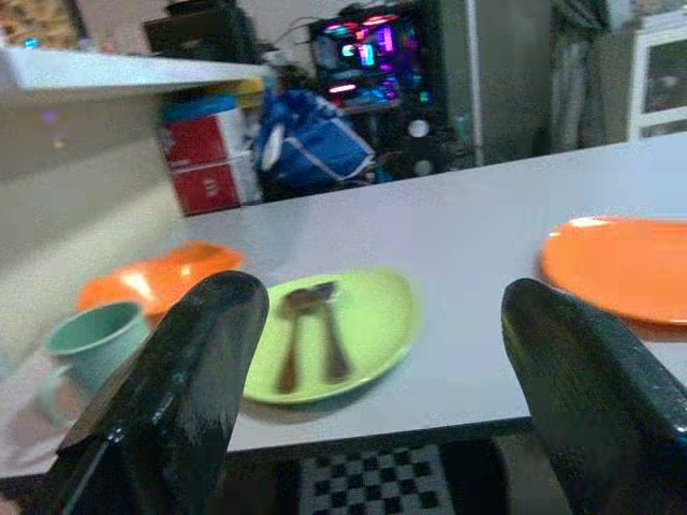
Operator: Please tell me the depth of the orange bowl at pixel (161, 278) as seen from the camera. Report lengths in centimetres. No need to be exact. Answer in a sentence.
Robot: In camera coordinates, the orange bowl at pixel (161, 278) has a depth of 56 cm.
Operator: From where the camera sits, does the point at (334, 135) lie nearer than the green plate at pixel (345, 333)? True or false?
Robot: false
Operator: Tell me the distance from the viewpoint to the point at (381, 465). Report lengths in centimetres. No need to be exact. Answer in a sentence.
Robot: Relative to the camera, the point at (381, 465) sits at a depth of 81 cm.
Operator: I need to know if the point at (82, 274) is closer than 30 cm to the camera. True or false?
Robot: false
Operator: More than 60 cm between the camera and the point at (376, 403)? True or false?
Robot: false
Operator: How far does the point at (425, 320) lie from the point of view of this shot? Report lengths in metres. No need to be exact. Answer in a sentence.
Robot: Seen from the camera, the point at (425, 320) lies at a depth of 0.42 m.
